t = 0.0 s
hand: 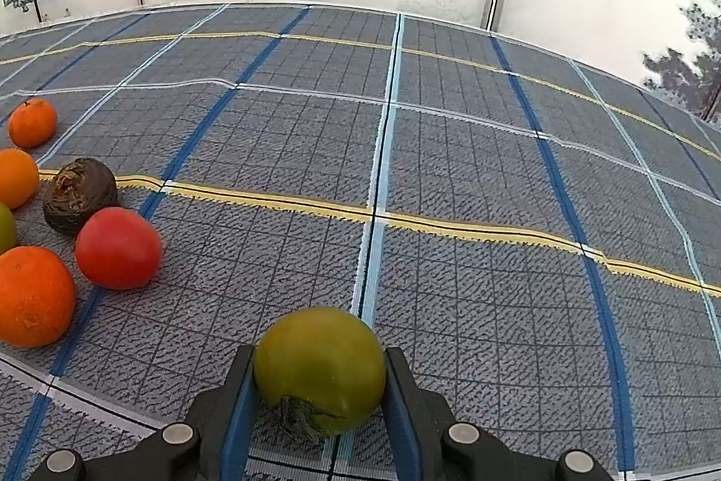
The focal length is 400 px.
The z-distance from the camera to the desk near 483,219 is 174 millimeters.
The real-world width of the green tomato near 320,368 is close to 37 millimeters.
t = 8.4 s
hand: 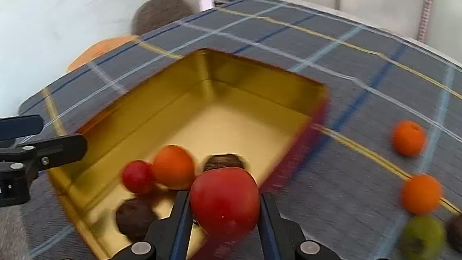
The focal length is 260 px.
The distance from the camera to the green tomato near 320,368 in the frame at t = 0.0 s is 98 millimeters.
